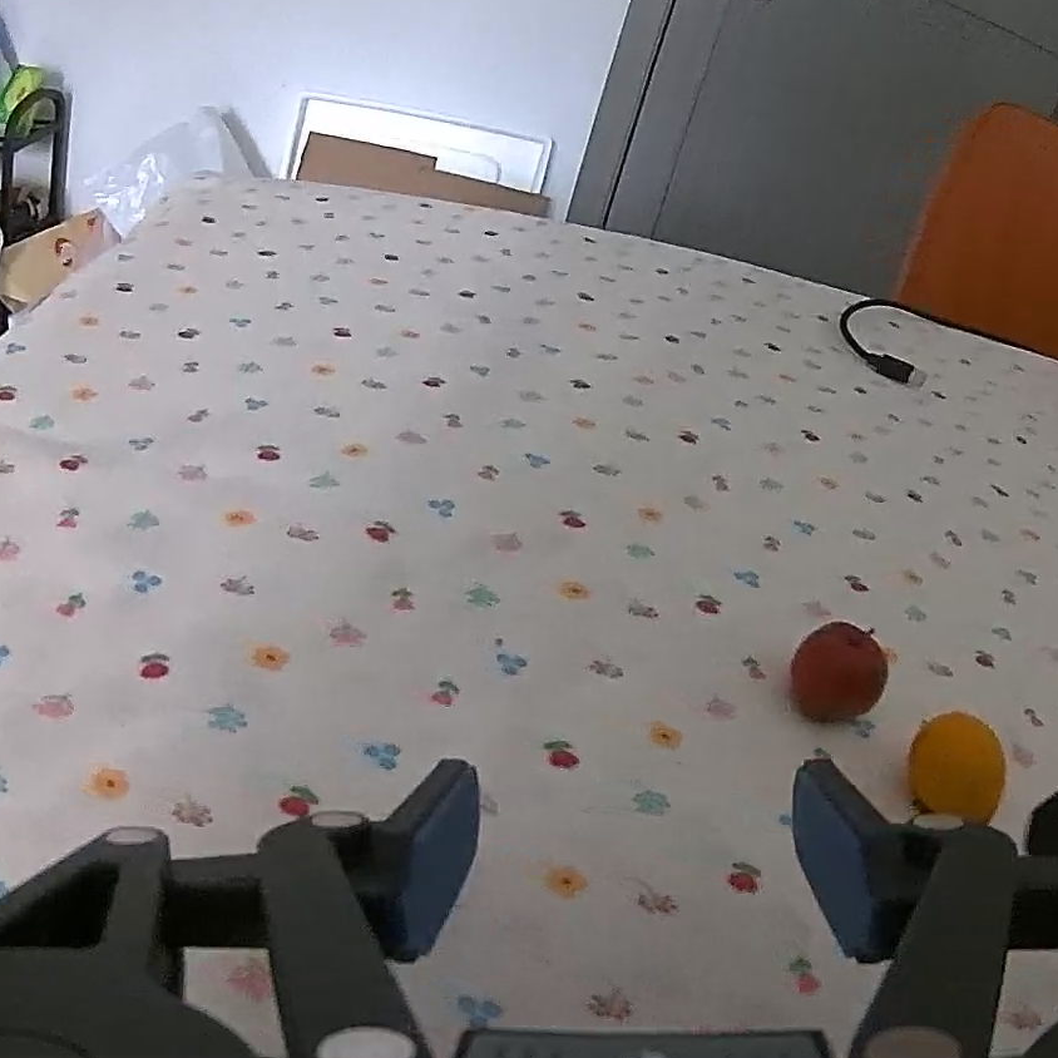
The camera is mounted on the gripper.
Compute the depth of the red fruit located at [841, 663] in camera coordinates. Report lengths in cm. 22.4 cm
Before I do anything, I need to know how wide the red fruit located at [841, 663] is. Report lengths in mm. 24 mm
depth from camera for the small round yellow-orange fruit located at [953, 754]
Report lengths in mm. 207 mm
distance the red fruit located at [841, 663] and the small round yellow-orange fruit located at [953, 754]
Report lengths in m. 0.036 m
